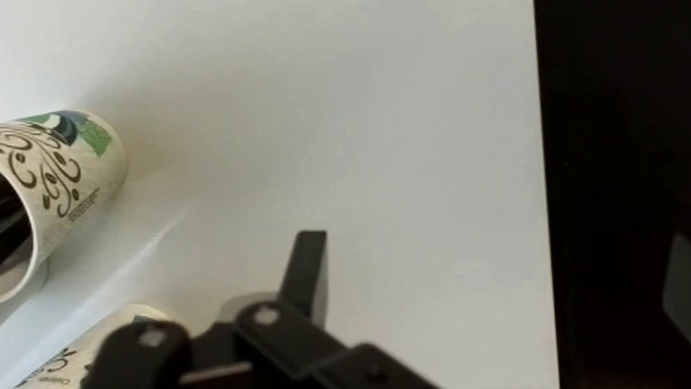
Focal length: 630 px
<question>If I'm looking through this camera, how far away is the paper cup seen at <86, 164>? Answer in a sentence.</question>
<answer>Judging by eye, the paper cup seen at <86, 164> is 0.348 m from the camera.</answer>
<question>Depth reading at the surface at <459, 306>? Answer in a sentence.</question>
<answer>Measured from the camera, the surface at <459, 306> is 0.401 m away.</answer>
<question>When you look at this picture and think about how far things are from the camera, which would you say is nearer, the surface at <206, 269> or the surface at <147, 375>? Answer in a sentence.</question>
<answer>Between the surface at <206, 269> and the surface at <147, 375>, the one more in the foreground is the surface at <147, 375>.</answer>
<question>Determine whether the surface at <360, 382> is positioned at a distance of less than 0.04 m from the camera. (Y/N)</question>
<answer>N</answer>
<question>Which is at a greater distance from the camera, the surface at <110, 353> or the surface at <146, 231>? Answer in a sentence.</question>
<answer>Between the surface at <110, 353> and the surface at <146, 231>, the one lying at greater depth is the surface at <146, 231>.</answer>
